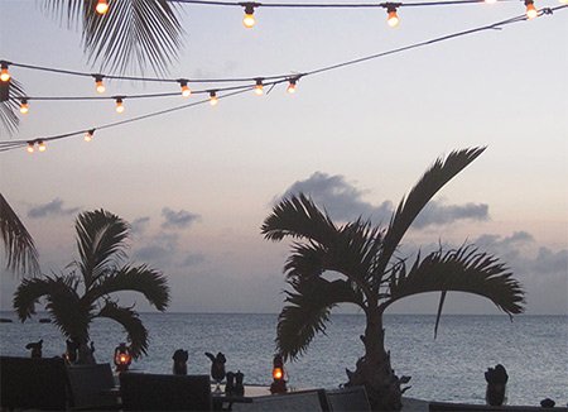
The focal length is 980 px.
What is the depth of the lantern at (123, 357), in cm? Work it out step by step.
Endpoints: (122, 342), (122, 372)
Actual size ≈ 21.3 cm
Size in the image = 372 - 342 = 30 px
Depth = focal length × actual size / size in the image = 980 × 21.3 / 30 = 695.8 cm
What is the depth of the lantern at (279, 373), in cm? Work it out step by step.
Endpoints: (278, 353), (278, 393)
Actual size ≈ 25.8 cm
Size in the image = 393 - 353 = 40 px
Depth = focal length × actual size / size in the image = 980 × 25.8 / 40 = 632.1 cm
